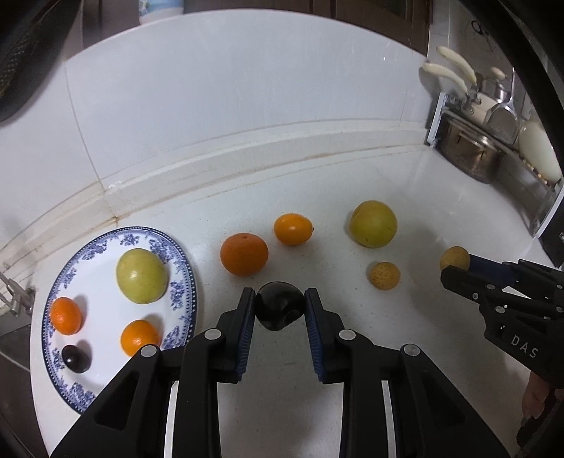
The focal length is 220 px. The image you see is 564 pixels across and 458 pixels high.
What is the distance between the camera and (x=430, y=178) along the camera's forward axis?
32.0cm

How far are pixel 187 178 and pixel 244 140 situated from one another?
94 millimetres

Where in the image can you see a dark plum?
[75, 358]

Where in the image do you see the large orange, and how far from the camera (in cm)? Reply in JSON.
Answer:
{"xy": [243, 253], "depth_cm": 16.8}

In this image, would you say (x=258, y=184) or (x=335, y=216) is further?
(x=258, y=184)

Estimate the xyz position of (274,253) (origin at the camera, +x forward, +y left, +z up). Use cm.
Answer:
(20.4, 0.4, -1.4)

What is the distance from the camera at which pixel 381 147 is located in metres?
0.38

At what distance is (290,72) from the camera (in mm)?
230

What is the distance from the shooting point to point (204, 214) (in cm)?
24.4

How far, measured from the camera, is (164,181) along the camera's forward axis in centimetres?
25.0

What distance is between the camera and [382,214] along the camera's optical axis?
7.08 inches

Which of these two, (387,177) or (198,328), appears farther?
(387,177)

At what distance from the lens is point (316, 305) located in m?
0.10

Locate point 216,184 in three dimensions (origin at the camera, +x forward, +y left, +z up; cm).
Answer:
(28.6, 8.8, 7.5)

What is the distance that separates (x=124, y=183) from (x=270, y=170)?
0.21 metres

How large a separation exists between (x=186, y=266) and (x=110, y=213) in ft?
0.57

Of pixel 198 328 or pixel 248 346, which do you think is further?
pixel 198 328

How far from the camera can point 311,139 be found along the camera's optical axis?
0.31m

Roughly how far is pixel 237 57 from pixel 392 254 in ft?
0.94

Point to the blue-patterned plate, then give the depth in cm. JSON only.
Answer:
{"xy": [183, 281], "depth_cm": 16.8}

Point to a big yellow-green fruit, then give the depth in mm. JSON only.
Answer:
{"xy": [373, 224], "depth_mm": 181}
